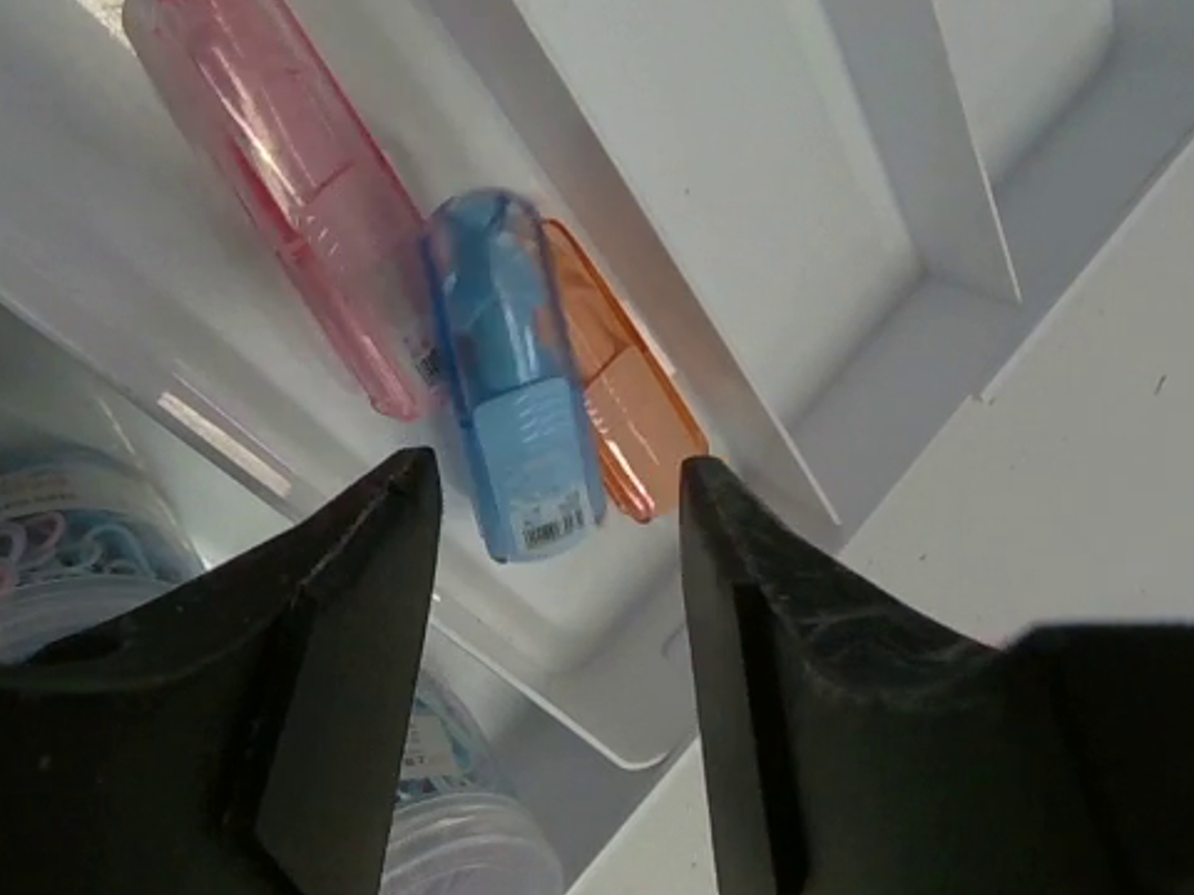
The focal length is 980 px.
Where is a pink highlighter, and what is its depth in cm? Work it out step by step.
Location: (230, 58)
Edge pixels: (252, 218), (372, 138)
Span in the image = sqrt((372 - 252)^2 + (218 - 138)^2) = 144 px
Real span: about 2.4 cm
Distance = focal length * real span / span in the image = 980 * 2.4 / 144 = 16.3 cm
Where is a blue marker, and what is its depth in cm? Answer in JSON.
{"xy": [491, 267], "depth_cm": 17.6}
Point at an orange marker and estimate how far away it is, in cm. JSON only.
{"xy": [645, 423], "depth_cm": 22.1}
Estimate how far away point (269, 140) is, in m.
0.157
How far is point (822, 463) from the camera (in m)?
0.267
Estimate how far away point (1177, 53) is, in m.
0.286
